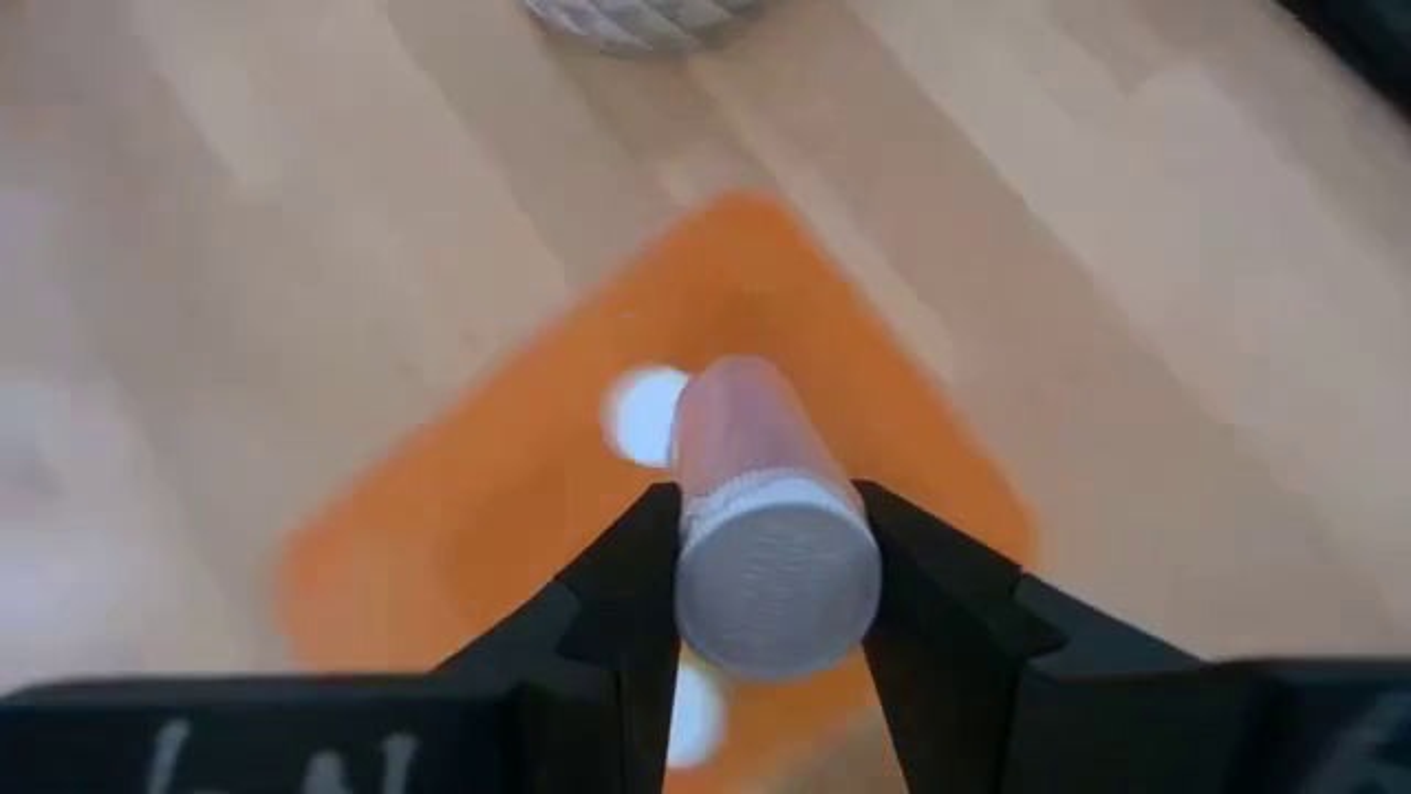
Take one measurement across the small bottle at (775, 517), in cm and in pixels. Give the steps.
Real size ≈ 2.2 cm
Edges: (681, 520), (864, 515)
Apparent size = √((864 − 681)² + (520 − 515)²) = 183 px
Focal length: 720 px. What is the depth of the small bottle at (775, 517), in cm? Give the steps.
Distance = focal length × real size ÷ apparent size = 720 × 2.2 ÷ 183 = 8.7 cm
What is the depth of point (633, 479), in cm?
26.0
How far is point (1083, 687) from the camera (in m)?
0.054
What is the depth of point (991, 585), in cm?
7.3
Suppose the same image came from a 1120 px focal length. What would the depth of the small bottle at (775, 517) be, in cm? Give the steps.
Distance = focal length × real size ÷ apparent size = 1120 × 2.2 ÷ 183 = 13.5 cm
